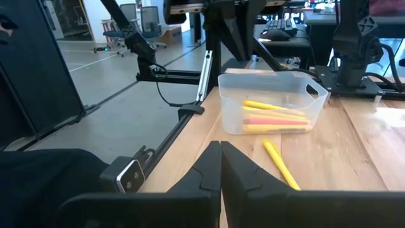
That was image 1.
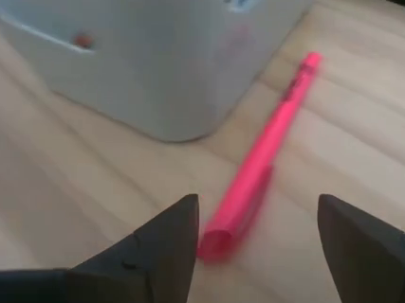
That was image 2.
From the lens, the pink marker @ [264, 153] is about 0.14 m away.
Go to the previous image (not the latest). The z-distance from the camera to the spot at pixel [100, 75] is 3.43 m.
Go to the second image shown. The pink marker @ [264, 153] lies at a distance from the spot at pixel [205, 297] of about 0.07 m.
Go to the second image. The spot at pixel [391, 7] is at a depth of 0.22 m.
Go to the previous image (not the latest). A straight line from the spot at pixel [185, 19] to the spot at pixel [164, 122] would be 1.77 m long.
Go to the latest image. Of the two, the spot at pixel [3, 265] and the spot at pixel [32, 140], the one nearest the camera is the spot at pixel [3, 265].
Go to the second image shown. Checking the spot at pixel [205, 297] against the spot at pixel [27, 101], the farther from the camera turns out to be the spot at pixel [27, 101].
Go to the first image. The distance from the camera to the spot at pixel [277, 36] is 0.85 m.
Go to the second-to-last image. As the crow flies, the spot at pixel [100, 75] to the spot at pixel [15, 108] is 1.81 m.
